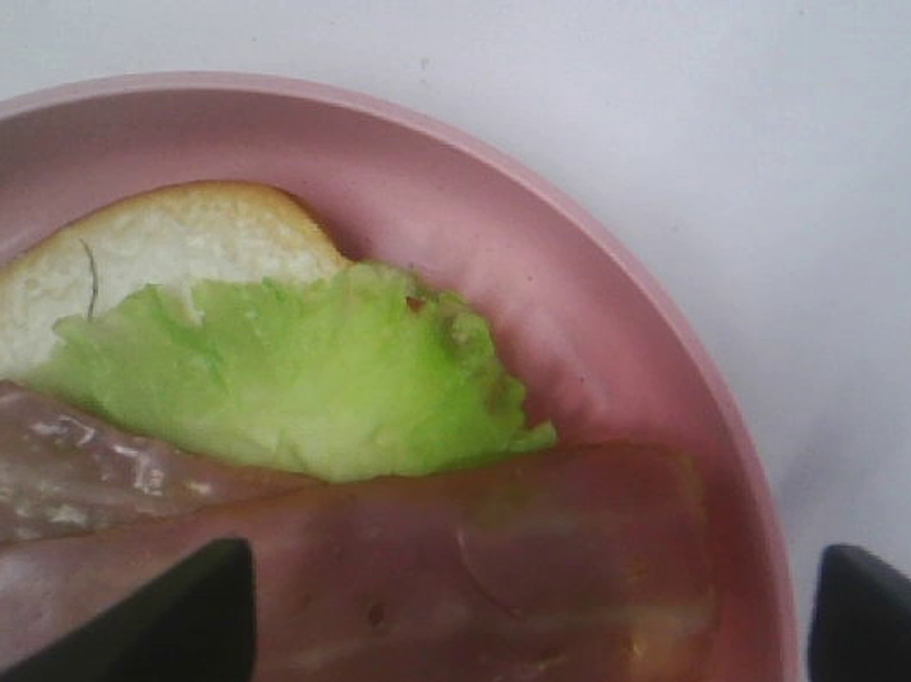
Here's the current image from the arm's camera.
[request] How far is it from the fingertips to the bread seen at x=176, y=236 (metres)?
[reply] Approx. 0.09 m.
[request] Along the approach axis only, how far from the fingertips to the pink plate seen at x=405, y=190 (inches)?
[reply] Approx. 3 in.
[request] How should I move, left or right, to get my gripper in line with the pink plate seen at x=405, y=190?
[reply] Left.
